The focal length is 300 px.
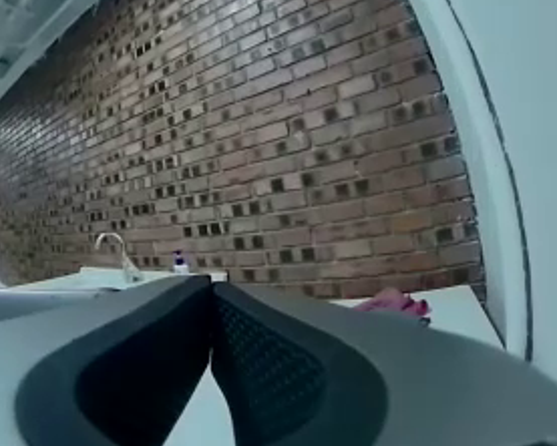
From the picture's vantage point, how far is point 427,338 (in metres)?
0.082

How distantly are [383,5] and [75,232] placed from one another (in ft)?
6.137

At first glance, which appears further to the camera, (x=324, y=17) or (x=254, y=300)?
(x=324, y=17)

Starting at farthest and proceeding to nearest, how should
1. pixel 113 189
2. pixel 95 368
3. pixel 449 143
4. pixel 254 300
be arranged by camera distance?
pixel 113 189, pixel 449 143, pixel 254 300, pixel 95 368

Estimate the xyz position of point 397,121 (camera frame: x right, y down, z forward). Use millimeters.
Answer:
(360, -283, 861)

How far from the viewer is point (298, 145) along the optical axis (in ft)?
3.242

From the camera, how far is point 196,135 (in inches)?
44.87

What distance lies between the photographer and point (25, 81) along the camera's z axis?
1.755m

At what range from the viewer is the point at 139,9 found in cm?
117.9

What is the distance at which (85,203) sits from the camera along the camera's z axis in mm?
1488

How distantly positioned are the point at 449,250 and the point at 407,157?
11.42 inches

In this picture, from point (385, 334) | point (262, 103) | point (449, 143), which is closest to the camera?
point (385, 334)

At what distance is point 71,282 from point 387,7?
177.9 centimetres

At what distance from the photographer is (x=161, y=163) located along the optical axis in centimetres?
123.1

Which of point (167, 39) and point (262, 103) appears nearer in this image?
point (262, 103)

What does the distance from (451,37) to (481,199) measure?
44.1cm

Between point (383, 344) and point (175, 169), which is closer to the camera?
point (383, 344)

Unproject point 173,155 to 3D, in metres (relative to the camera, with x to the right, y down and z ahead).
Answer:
(-0.436, -0.271, 1.200)

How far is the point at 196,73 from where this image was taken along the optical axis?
1100 millimetres

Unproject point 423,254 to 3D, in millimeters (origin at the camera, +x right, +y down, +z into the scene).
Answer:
(420, 102, 899)

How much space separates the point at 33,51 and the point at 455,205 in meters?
2.828

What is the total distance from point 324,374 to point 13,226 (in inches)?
113.63

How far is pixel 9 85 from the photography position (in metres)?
1.879
